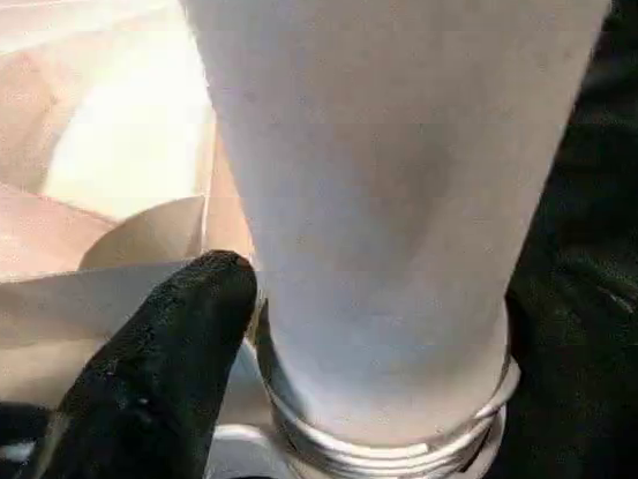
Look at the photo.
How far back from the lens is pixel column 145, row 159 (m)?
0.258 m.
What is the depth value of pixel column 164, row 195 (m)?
0.235 m.
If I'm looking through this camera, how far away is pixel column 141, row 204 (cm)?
23.1 cm.
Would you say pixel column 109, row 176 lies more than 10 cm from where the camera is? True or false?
True.
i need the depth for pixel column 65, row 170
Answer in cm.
25.5 cm.
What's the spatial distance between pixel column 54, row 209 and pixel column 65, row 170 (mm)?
52 mm.
